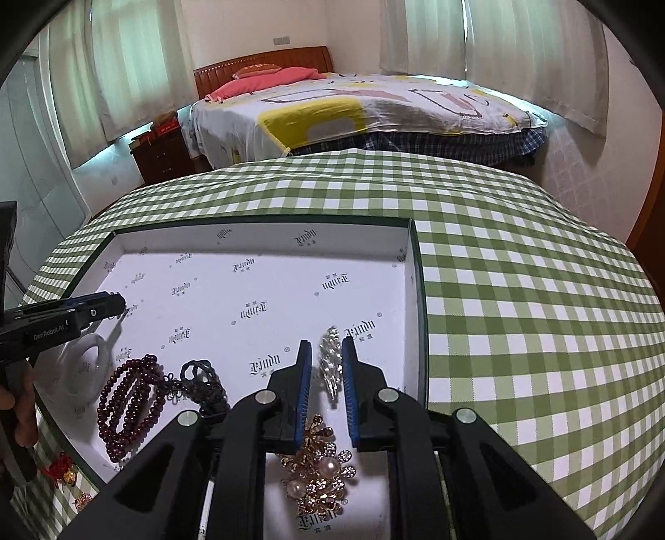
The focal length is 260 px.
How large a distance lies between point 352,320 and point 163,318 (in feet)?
0.477

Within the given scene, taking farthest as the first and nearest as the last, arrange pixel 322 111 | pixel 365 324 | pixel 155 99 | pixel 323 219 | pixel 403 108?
pixel 155 99 > pixel 403 108 > pixel 322 111 > pixel 323 219 > pixel 365 324

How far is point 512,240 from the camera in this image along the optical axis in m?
0.189

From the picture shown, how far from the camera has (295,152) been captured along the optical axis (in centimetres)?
42.2

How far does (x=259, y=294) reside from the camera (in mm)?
176

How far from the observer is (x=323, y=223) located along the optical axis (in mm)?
177

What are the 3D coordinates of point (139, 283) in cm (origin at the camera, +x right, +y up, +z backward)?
(-18.2, 0.2, -20.3)

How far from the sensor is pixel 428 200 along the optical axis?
22.7cm

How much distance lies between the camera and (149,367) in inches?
5.18

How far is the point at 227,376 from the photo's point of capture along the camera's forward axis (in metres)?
0.136

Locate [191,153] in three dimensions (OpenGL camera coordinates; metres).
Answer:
(-1.168, 1.159, -1.788)

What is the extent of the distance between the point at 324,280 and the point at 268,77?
211.2 centimetres

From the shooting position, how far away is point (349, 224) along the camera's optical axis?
17.2 cm

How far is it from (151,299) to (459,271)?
254 millimetres

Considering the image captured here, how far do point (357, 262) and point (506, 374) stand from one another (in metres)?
0.129

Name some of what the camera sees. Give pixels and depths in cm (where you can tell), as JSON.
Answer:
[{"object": "shallow white-lined box", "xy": [258, 222], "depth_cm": 18.7}, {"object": "sparkling silver brooch", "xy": [331, 362], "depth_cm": 13.1}, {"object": "white bangle", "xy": [83, 366]}, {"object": "black knotted cord", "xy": [200, 374]}, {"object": "dark red bead bracelet", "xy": [125, 407]}]

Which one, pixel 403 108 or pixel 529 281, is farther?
pixel 403 108

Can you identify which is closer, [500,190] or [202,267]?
[202,267]
